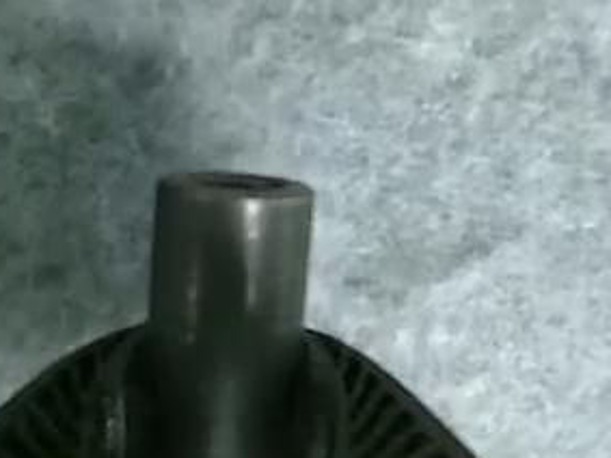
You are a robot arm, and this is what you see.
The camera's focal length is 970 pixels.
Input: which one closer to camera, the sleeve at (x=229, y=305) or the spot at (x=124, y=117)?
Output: the sleeve at (x=229, y=305)
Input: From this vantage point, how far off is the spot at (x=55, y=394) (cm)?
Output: about 10.8 cm
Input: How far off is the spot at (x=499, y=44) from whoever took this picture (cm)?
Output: about 15.4 cm
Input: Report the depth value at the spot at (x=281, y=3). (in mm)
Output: about 149 mm
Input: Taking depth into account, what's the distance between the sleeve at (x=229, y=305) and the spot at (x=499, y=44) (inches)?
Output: about 2.8 in
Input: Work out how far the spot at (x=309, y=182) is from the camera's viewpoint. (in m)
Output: about 0.149 m
